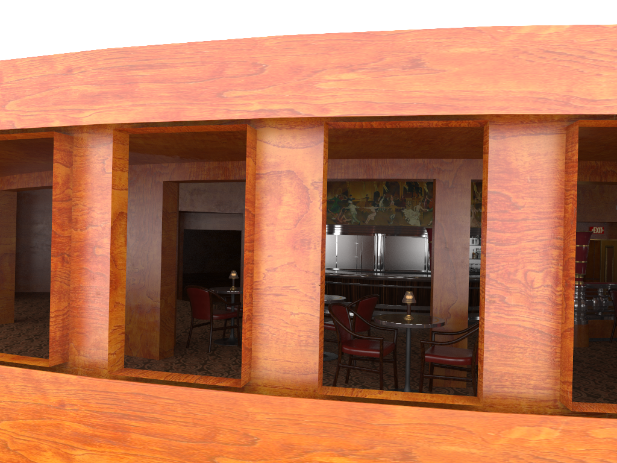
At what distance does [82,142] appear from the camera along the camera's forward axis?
339 centimetres

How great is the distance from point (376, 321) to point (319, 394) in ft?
6.30

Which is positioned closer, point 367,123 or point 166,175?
point 367,123

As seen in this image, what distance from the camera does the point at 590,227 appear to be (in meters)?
15.0

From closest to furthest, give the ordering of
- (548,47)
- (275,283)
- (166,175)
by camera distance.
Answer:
(548,47), (275,283), (166,175)

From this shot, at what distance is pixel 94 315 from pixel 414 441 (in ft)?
6.78

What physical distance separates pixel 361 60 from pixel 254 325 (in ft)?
5.13

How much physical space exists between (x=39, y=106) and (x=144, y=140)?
4.69 feet

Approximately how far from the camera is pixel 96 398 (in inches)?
121

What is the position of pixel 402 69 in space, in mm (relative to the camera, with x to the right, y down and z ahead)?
(473, -855, 2700)

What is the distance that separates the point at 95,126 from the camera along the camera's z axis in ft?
11.0

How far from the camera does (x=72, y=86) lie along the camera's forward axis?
3149 millimetres

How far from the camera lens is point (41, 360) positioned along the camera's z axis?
3415 mm

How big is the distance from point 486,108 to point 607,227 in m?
14.6

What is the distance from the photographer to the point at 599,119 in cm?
278

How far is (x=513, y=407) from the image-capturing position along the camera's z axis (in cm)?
282

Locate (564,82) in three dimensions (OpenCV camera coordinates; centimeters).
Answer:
(124, -76, 259)

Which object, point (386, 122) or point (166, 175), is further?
point (166, 175)

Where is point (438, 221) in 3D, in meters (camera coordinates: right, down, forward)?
(1.29, -0.17, 5.28)

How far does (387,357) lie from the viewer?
6.55 meters

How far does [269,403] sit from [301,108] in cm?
156

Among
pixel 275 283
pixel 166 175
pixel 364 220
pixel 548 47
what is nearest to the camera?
pixel 548 47

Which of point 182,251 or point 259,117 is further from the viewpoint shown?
point 182,251
